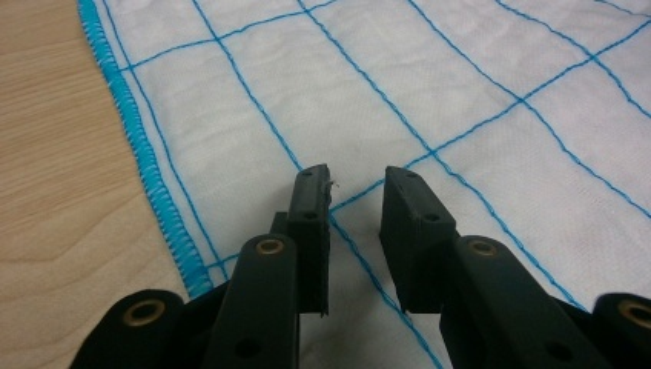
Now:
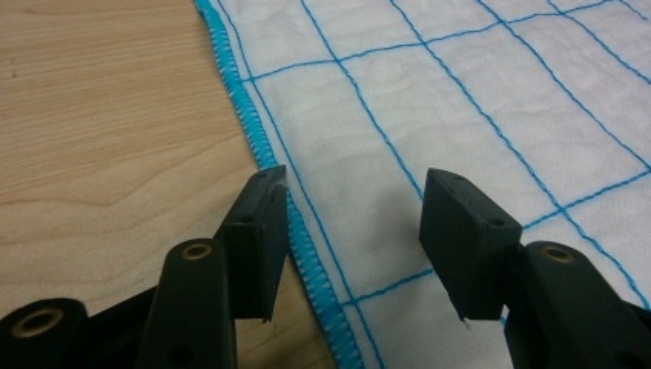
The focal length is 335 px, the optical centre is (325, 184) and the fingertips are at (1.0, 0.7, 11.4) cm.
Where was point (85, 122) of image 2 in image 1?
[20, 172]
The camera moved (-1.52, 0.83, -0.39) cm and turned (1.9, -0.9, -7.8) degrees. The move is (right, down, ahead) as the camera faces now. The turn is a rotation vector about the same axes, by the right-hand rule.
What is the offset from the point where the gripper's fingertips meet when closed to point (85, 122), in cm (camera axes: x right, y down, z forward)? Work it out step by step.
In image 1: (20, 172)
Lens distortion: small
With the camera's turn undone = (20, 172) rotated by (-1.9, 0.9, 7.8) degrees = (34, 143)
Shift in x = 34 − 85 = -51 px
Pixels from centre = 34 − 325 = -291 px
Depth = (focal length × move right − pixels from centre × move ahead) ÷ shift = (335 × (-1.52) − (-291) × (-0.39)) ÷ (-51) = (-509.2 − 113.49) ÷ (-51) = -622.69 ÷ (-51) = 12.2 cm
Right of the camera ≈ -8.9 cm
Down from the camera ≈ -2.3 cm
From the fingertips = (right, down, depth) − fingertips = (-8.9, -2.3, 12.2) − (1.0, 0.7, 11.4) = (-9.9, -3.0, 0.8) cm
Between the fingers? no
